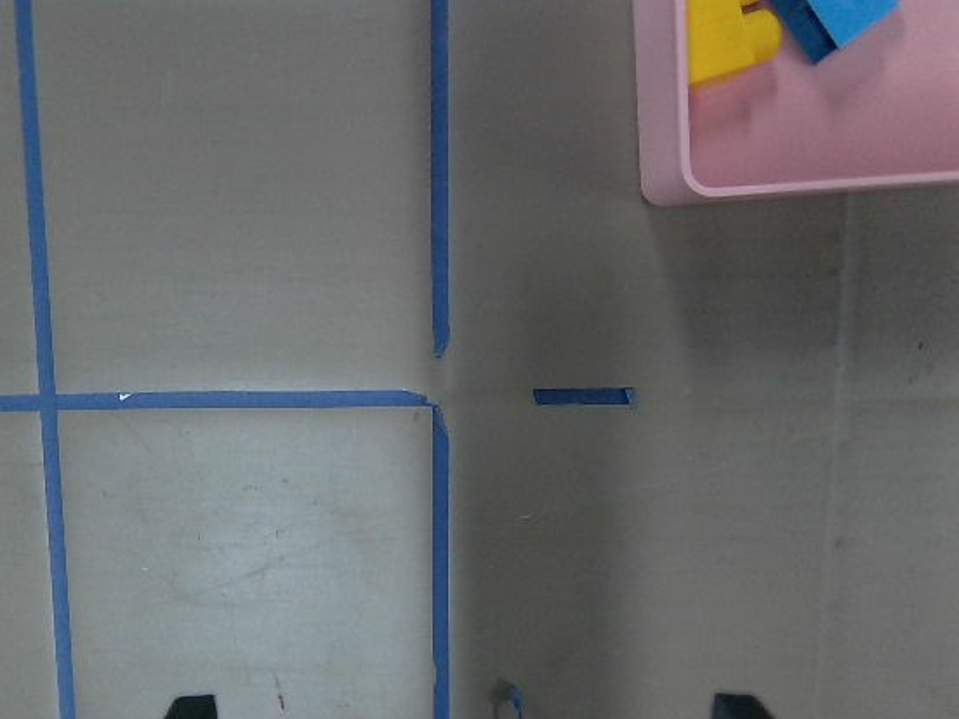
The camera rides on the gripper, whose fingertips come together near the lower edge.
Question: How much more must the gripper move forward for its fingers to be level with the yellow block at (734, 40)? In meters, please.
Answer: 0.297 m.

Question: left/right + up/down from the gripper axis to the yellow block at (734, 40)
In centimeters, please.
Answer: Right 15.9 cm, up 22.7 cm.

